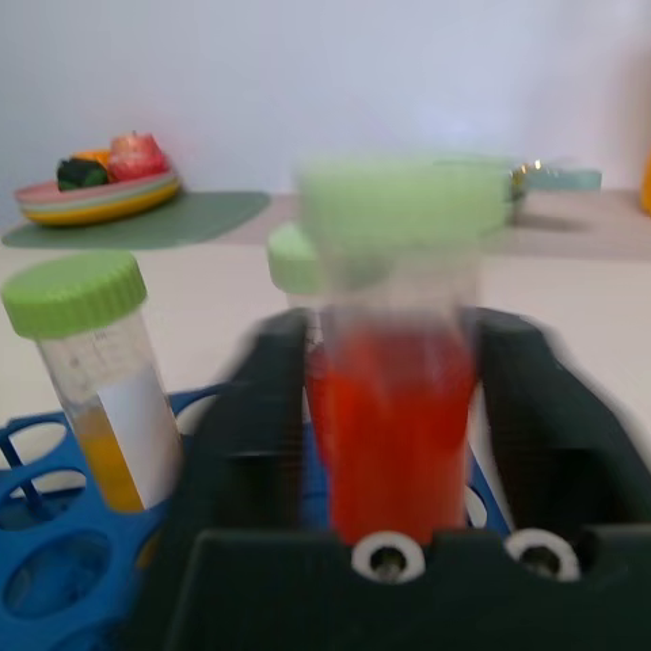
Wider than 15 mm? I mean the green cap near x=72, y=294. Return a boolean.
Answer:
True
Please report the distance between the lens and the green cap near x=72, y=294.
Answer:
130 mm
